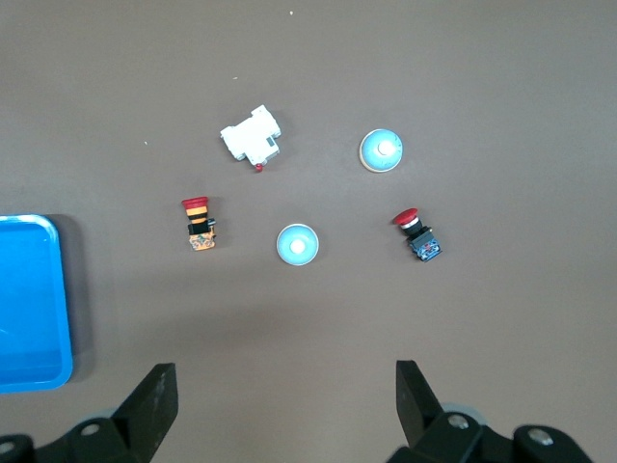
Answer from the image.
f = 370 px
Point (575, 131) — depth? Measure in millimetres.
I'd estimate 574 millimetres.
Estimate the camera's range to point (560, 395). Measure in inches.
That's 23.8 inches.
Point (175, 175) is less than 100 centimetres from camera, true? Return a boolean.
true
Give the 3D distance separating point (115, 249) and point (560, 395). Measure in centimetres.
I get 75.2 centimetres.
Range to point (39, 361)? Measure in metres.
Roughly 0.581 metres.
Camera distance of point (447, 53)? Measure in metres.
Around 0.562 metres.
